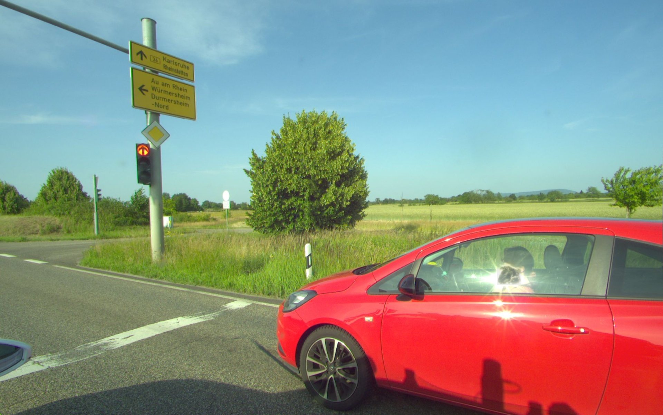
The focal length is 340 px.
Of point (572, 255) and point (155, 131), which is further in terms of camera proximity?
point (155, 131)

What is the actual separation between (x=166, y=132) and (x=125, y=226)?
21097 mm

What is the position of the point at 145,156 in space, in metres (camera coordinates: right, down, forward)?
(-5.39, -1.58, 9.78)

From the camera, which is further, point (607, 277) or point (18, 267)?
point (18, 267)

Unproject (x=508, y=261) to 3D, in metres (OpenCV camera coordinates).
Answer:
(1.30, 0.34, 2.51)

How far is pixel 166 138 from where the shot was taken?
34.2 feet

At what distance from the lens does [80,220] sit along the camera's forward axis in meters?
26.6

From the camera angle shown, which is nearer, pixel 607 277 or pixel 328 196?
pixel 607 277

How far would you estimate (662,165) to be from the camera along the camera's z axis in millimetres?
19822

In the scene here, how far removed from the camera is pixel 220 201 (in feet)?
68.0

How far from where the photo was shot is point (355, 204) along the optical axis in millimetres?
19060

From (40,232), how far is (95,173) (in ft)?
21.7

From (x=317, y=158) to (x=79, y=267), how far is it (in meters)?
10.6

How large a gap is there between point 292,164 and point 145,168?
817 cm

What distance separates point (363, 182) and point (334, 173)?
1823mm

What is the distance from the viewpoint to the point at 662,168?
19.9 meters

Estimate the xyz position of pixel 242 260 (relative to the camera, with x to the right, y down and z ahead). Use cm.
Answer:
(-221, 111, 837)

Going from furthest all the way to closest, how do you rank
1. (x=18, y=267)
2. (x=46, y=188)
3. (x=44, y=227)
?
1. (x=46, y=188)
2. (x=44, y=227)
3. (x=18, y=267)

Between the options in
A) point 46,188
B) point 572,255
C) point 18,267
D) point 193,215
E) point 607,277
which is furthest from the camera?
point 193,215

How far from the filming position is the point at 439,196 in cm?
3983

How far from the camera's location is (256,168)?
18158 millimetres

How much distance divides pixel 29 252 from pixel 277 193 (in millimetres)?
10551

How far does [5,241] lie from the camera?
18740mm
